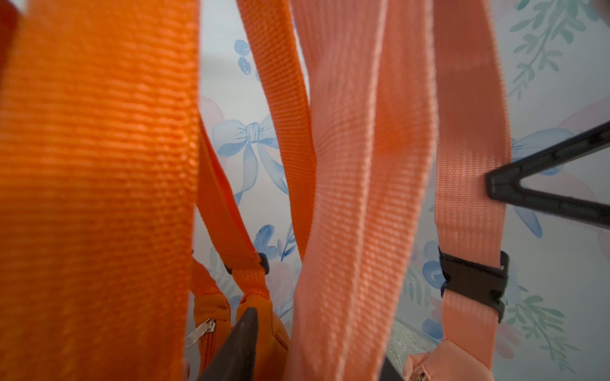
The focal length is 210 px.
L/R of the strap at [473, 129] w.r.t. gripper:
Right
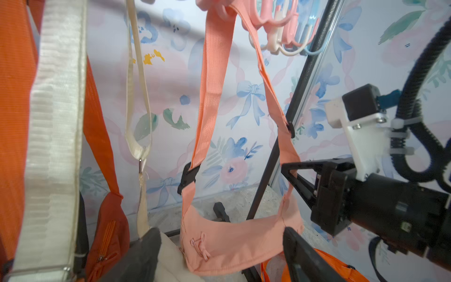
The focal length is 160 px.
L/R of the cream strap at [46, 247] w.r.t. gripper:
Left
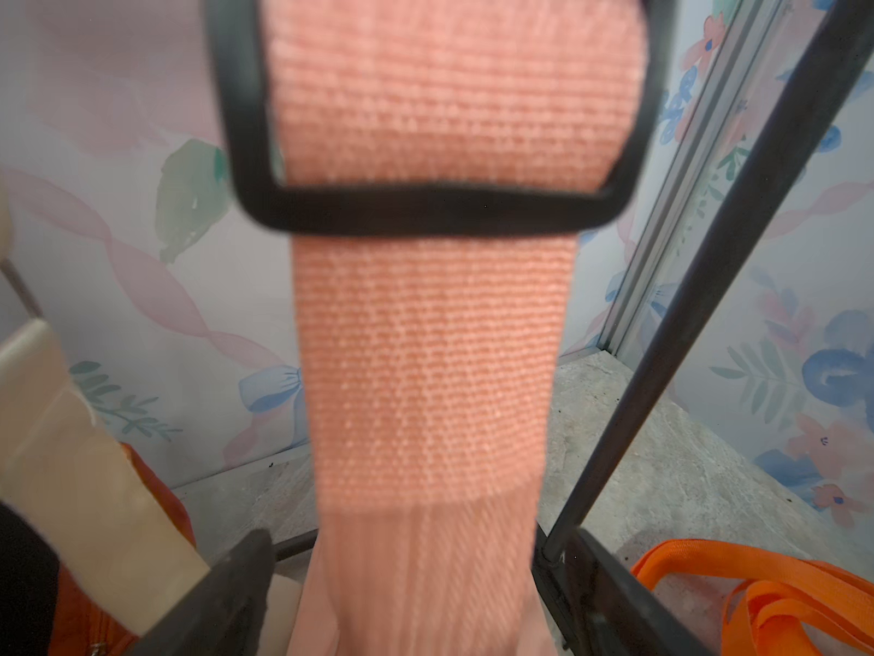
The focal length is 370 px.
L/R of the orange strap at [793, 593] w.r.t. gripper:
Right
